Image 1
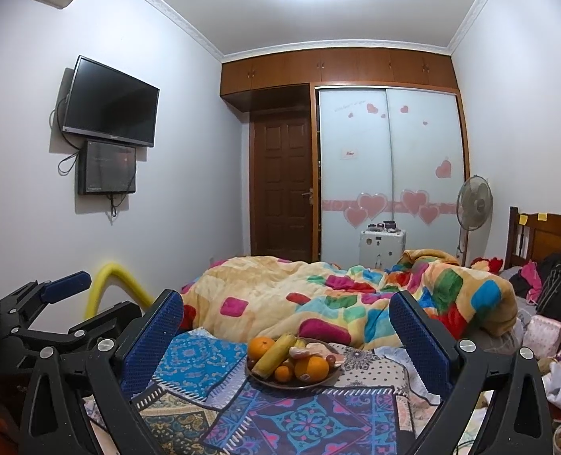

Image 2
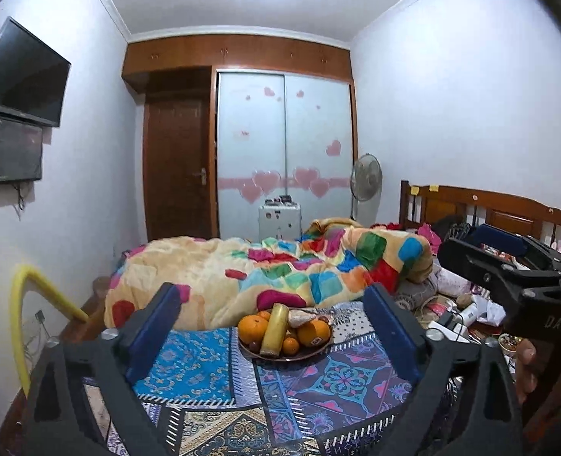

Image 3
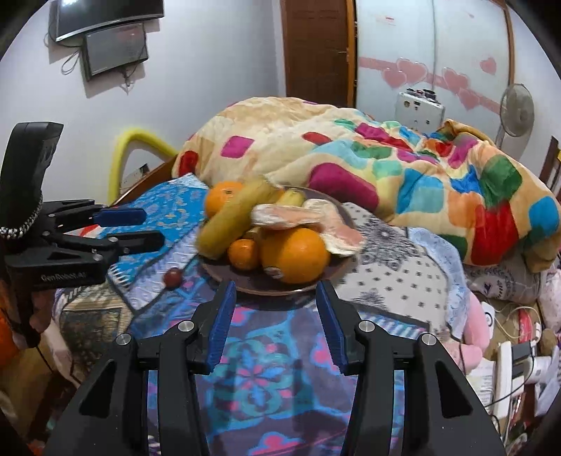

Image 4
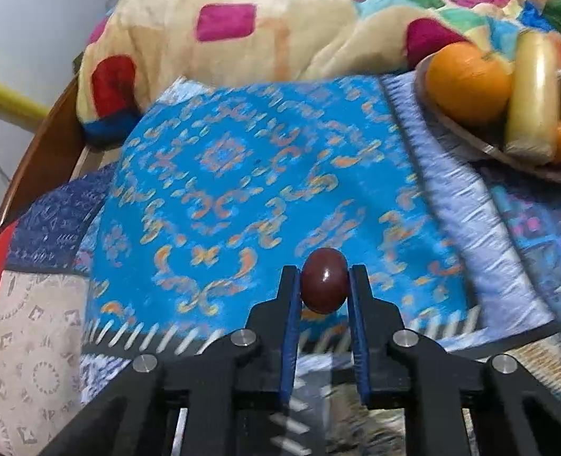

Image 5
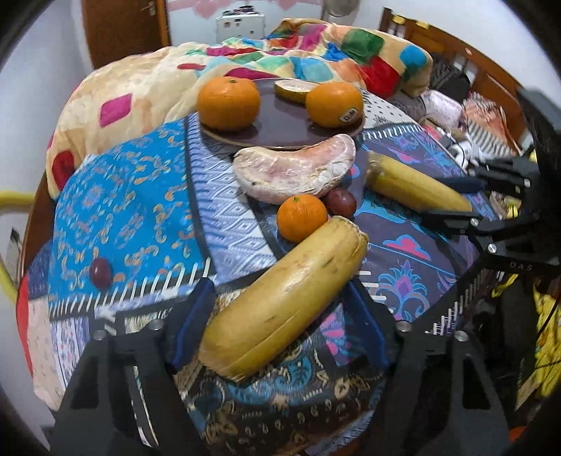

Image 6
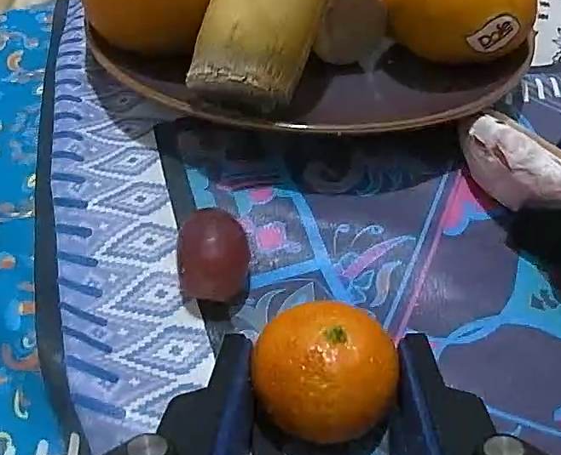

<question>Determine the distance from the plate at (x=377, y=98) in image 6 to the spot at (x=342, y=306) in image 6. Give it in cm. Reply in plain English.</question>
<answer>About 10 cm, straight-line.</answer>
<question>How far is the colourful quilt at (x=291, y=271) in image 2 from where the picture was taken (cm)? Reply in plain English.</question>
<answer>Looks like 89 cm.</answer>
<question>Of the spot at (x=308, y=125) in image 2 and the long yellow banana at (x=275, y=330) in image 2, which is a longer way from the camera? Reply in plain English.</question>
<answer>Probably the spot at (x=308, y=125) in image 2.</answer>
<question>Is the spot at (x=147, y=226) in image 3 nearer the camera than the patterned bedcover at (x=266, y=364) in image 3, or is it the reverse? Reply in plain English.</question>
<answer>The patterned bedcover at (x=266, y=364) in image 3 is in front.</answer>
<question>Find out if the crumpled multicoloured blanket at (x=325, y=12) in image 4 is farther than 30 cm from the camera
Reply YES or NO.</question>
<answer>YES</answer>
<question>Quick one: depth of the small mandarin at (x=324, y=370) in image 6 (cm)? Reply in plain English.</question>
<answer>The depth is 10 cm.</answer>
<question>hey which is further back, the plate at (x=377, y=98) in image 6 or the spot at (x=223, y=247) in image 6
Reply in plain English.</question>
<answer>The plate at (x=377, y=98) in image 6, by depth.</answer>
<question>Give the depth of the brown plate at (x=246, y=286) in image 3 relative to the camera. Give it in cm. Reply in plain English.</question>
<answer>Estimated at 20 cm.</answer>
